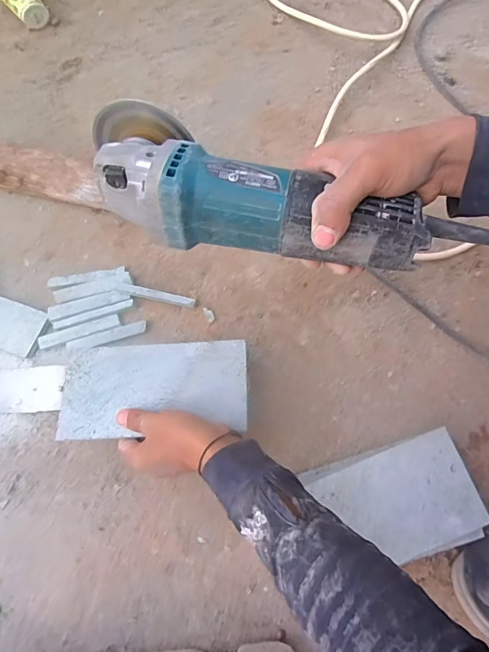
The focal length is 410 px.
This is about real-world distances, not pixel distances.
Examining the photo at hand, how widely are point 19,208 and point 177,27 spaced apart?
0.369 m

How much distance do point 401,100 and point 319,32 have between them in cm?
16.8

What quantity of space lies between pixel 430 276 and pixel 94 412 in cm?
43.0

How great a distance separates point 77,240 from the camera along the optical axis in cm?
57.2

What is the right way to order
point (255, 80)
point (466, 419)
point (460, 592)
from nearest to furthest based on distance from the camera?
point (460, 592) < point (466, 419) < point (255, 80)

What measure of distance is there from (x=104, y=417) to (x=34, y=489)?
0.459ft

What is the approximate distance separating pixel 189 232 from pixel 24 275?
1.204 feet

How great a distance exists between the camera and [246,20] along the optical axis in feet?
2.053

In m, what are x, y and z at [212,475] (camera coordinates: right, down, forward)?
(-0.025, 0.125, 0.353)

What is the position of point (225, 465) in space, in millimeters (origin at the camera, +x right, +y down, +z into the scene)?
(-14, 116, 351)

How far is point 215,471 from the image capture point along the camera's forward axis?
13.87 inches

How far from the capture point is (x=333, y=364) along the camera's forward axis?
49.2cm

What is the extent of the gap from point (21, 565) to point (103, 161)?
45.0cm

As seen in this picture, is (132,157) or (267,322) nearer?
(132,157)

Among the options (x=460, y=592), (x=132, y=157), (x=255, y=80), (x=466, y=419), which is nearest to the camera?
(x=132, y=157)

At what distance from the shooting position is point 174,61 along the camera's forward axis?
62.1 centimetres

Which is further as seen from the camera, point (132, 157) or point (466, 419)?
point (466, 419)

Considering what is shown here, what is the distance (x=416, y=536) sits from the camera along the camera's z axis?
0.401 metres

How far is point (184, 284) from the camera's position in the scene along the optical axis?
53.8 centimetres

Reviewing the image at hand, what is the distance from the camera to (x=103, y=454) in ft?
1.649

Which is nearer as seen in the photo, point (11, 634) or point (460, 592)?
point (460, 592)

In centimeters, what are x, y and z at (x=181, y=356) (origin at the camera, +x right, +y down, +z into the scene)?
(-6.8, 3.3, 46.5)

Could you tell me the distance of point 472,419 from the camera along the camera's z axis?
460mm
